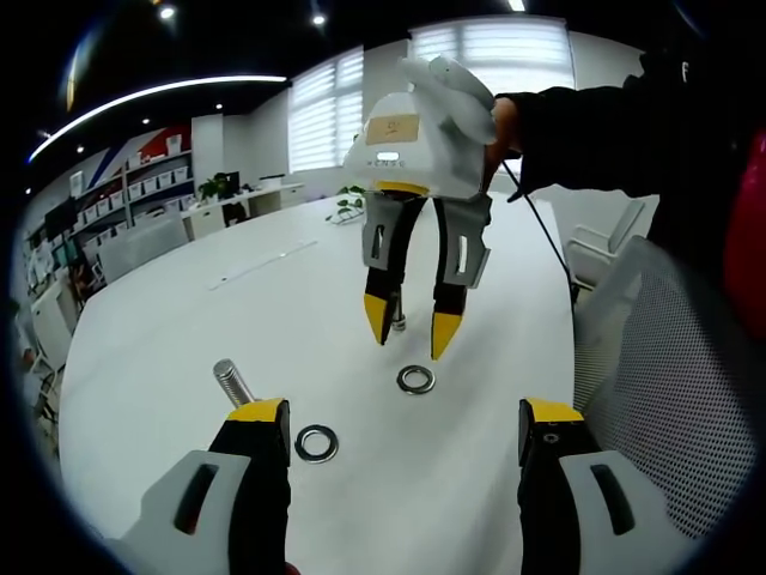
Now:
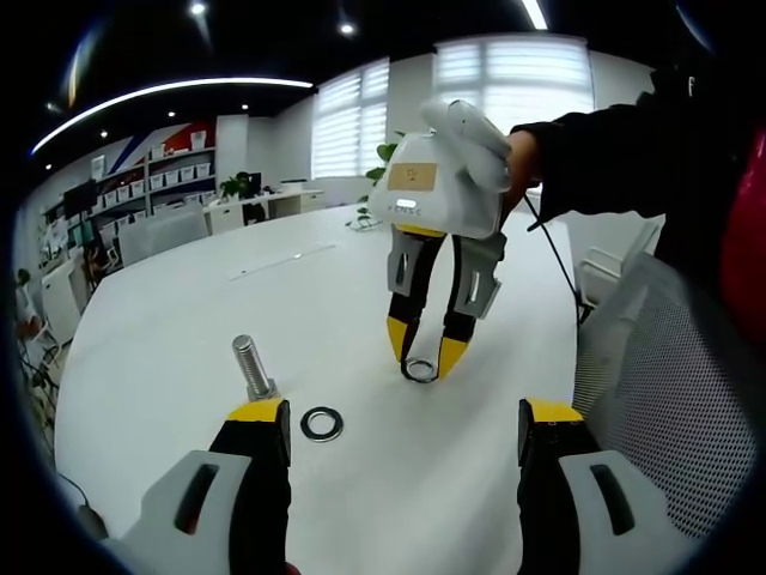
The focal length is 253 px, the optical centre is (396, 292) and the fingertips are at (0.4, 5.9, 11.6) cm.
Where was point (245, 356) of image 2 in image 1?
[228, 382]
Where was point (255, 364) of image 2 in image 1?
[240, 388]
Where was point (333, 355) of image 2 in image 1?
[321, 362]
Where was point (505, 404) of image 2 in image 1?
[501, 396]
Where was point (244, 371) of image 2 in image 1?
[229, 396]
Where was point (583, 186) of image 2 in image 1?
[567, 160]
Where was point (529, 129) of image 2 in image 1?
[511, 97]
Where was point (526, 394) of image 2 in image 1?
[522, 387]
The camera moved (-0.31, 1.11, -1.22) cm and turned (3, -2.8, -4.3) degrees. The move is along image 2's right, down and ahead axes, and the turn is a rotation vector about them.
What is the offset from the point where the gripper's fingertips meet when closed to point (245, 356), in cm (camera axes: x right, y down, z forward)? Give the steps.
In image 1: (228, 382)
Lens distortion: too large to triangulate
Depth ≈ 16.8 cm
Right of the camera ≈ -11.7 cm
Down from the camera ≈ 4.9 cm
From the fingertips = (right, down, depth) − fingertips = (-11.7, 4.9, 16.8) − (0.4, 5.9, 11.6) = (-12.1, -1.0, 5.2) cm
Between the fingers? no
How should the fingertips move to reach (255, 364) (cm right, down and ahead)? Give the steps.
In image 1: (240, 388)
Lens distortion: too large to triangulate
Depth ≈ 17.7 cm
Right of the camera ≈ -11.5 cm
Down from the camera ≈ 5.8 cm
From the fingertips = (right, down, depth) − fingertips = (-11.5, 5.8, 17.7) − (0.4, 5.9, 11.6) = (-11.9, -0.1, 6.1) cm
Between the fingers? no
